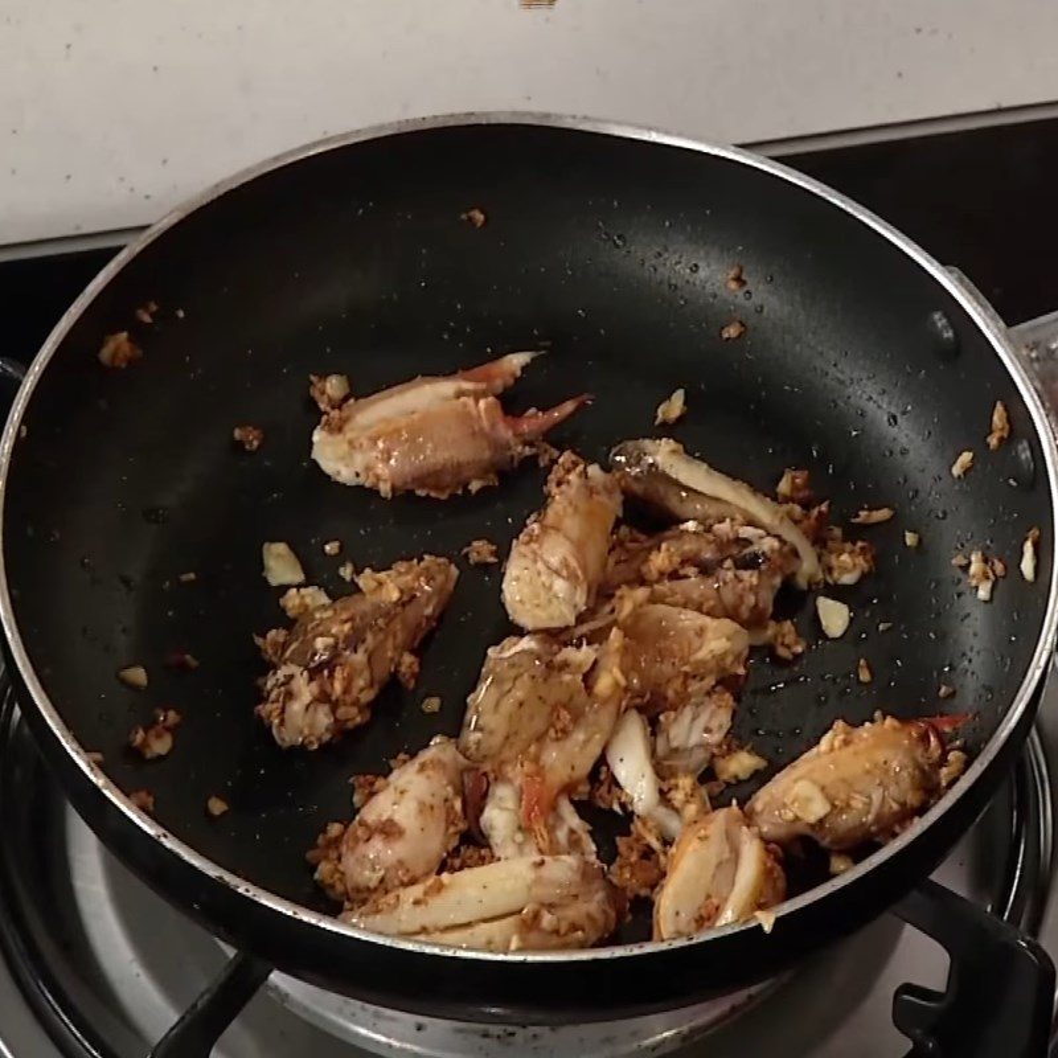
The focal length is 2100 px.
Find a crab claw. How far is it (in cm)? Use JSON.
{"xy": [501, 906], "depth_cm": 50.0}
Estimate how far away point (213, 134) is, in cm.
61.3
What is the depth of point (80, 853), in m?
0.541
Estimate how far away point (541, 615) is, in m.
0.561
